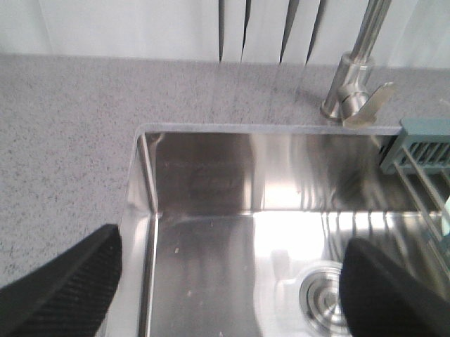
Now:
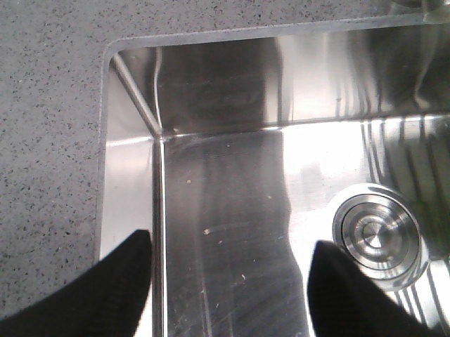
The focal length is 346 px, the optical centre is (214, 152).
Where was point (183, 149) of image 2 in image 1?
[173, 225]
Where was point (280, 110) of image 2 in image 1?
[253, 197]
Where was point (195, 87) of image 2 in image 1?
[191, 168]
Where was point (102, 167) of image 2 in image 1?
[123, 200]
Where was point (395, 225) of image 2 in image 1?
hidden
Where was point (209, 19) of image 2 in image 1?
[209, 117]
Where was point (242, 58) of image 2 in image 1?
[228, 147]
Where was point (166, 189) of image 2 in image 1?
[156, 254]
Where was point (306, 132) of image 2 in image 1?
[275, 220]
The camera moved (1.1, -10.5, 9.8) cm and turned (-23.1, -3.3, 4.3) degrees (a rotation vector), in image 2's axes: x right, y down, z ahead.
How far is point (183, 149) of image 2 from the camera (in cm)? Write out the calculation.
Match in image 1: (173, 225)
Lens distortion: small
Corrected for the turn = (173, 225) rotated by (23.1, 3.3, -4.3) degrees = (194, 86)
Shift in y = 86 - 149 = -63 px
Pixels from centre = 86 - 152 = -66 px
Depth = (focal length * move down - pixels from centre * move ahead) / shift = (346 * (-10.5) - (-66) * 9.8) / (-63) = (-3633 - (-646.8)) / (-63) = -2986.2 / (-63) = 47.4 cm
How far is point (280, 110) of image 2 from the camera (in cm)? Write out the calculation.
Match in image 1: (253, 197)
Lens distortion: small
Corrected for the turn = (253, 197) rotated by (23.1, 3.3, -4.3) degrees = (273, 51)
Shift in y = 51 - 110 = -59 px
Pixels from centre = 51 - 152 = -101 px
Depth = (focal length * move down - pixels from centre * move ahead) / shift = (346 * (-10.5) - (-101) * 9.8) / (-59) = (-3633 - (-989.8)) / (-59) = -2643.2 / (-59) = 44.8 cm
